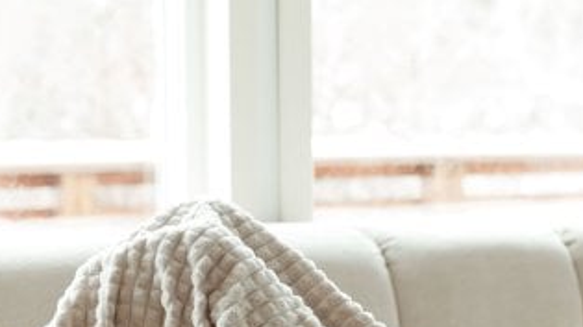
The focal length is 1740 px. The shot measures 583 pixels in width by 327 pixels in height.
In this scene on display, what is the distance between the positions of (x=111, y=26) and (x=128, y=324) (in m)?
1.54

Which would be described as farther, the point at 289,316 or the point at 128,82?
the point at 128,82

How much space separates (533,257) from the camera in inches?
127

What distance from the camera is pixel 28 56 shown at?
3348 mm

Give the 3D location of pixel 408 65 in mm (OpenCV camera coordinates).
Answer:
(249, -209, 3741)

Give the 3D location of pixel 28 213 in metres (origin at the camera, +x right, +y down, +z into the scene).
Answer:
(-0.51, 0.10, 3.35)

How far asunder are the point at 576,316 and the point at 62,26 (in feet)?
3.70

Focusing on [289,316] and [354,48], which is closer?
[289,316]

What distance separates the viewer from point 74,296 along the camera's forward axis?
199cm

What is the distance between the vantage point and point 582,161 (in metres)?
4.01

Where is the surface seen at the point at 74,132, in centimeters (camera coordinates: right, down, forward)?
(-42, -6, 339)

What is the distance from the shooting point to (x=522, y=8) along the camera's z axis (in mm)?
3905

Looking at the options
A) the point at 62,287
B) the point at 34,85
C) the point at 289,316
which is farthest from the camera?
the point at 34,85

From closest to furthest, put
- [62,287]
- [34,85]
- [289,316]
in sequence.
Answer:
1. [289,316]
2. [62,287]
3. [34,85]

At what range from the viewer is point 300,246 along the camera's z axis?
3.00m

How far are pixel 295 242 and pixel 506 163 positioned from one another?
1.01 m

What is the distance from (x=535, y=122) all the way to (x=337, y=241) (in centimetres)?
103

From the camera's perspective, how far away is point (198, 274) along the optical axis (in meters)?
1.96

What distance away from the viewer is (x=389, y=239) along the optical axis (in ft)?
10.2

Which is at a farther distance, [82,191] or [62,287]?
[82,191]

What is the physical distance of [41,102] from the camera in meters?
3.35

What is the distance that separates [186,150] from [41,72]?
0.33 m

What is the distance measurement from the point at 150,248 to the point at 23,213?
1.38 m
